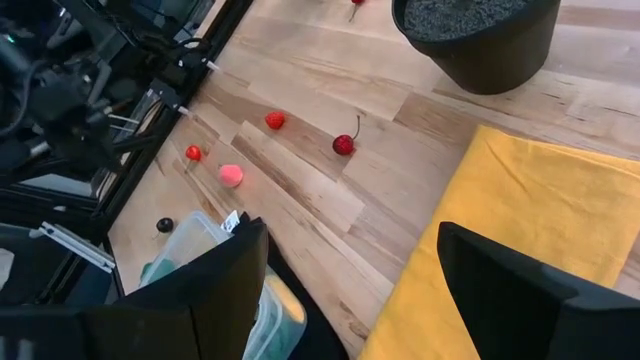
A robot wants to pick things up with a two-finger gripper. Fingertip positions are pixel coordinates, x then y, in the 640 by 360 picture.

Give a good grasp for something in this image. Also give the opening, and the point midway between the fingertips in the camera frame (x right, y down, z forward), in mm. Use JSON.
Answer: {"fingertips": [[344, 133], [346, 162]], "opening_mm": 39, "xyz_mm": [21, -38, 365]}

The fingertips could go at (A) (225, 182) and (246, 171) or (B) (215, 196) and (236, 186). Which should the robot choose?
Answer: A

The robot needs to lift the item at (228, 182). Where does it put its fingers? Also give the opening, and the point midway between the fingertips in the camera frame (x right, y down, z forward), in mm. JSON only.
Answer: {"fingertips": [[225, 191], [244, 161]], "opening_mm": 51, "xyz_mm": [-133, -6, 465]}

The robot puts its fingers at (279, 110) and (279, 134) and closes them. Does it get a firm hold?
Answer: Yes

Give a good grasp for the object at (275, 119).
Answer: [[269, 136], [287, 109]]

